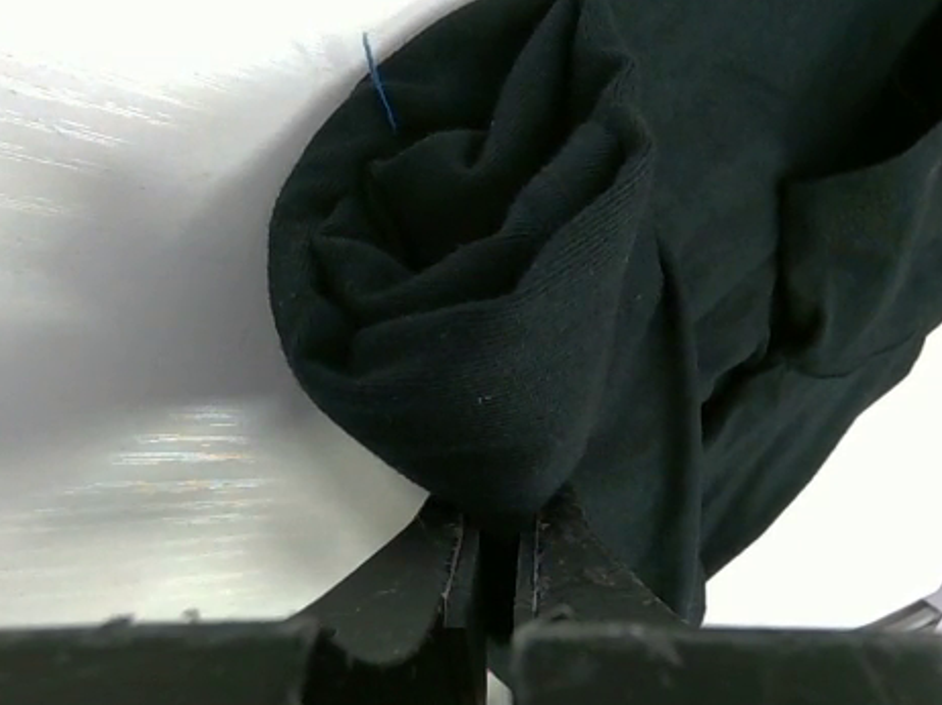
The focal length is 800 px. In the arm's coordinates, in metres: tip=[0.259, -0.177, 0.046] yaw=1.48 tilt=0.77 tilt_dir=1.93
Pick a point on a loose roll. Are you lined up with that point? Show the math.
Loose roll: pixel (476, 296)
Spot straight below the gripper: (408, 398)
Offset right in the image ≈ -0.007 m, ignoring height (the point only appears right of the landing spot because of the viewpoint)
Offset up in the image ≈ 0.040 m
Image right, in the arm's axes = (cos(yaw), sin(yaw)) = (cos(1.48), sin(1.48)) = (0.091, 0.996)
Image up, in the arm's axes = (-sin(yaw), cos(yaw)) = (-0.996, 0.091)
Move = offset right × image right + offset up × image up = -0.007 × (0.091, 0.996) + 0.040 × (-0.996, 0.091) = (-0.040, -0.003) m
Goal = tip + move = (0.259, -0.177) + (-0.040, -0.003) = (0.219, -0.180) m
Length of the move = √((-0.040)² + (-0.003)²) = 0.040 m
Lined up (within 0.02 m)? 0.040 ≥ 0.02, so no
